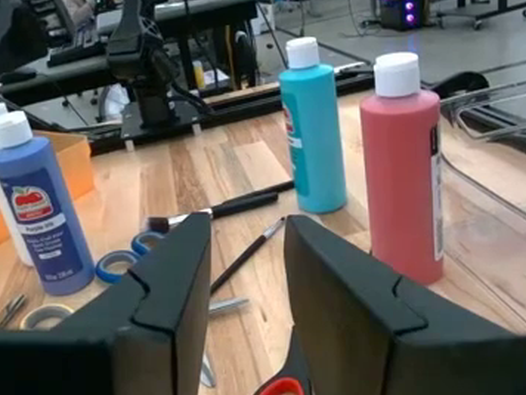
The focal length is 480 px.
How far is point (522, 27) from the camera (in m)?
3.948
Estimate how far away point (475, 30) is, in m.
4.215
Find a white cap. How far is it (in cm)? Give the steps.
Position in the image: (396, 65)
Opposite edges: (374, 76), (418, 73)
Span in the image = sqrt((418 - 374)**2 + (76 - 73)**2) = 44 px
True span ~ 2.6 cm
Distance from the camera = focal length * true span / span in the image = 480 * 2.6 / 44 = 28.4 cm
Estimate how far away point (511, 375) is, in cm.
3.9
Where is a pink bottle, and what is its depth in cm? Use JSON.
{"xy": [402, 107], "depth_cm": 29.8}
